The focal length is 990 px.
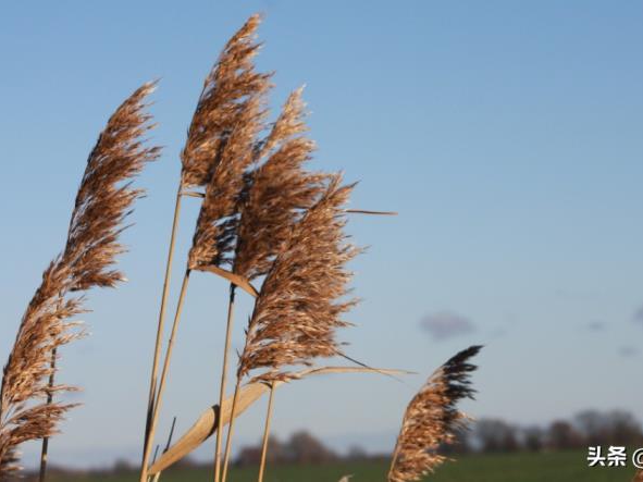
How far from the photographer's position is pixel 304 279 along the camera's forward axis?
515cm

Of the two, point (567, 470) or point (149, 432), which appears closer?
point (149, 432)

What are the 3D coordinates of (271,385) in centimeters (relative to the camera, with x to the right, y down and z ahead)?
(-26, 76, 523)

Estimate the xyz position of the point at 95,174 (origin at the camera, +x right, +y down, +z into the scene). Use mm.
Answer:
(-1261, -370, 5578)

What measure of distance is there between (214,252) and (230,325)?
15.8 inches

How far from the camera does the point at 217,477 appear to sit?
5043mm

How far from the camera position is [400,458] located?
6181 mm

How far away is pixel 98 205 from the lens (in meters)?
5.50

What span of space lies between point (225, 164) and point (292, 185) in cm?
37

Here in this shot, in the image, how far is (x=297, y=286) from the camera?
514 centimetres

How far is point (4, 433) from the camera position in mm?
5335

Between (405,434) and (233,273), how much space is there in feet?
5.67

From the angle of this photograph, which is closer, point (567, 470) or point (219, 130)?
point (219, 130)

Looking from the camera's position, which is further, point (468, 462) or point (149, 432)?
point (468, 462)

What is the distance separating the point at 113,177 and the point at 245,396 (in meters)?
1.44

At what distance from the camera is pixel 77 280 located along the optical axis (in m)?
5.48

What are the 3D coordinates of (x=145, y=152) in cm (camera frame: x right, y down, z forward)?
(-100, -50, 565)

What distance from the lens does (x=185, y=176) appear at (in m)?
5.38

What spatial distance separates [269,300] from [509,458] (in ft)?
79.8

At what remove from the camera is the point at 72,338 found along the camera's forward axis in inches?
212

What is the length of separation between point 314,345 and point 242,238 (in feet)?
2.20
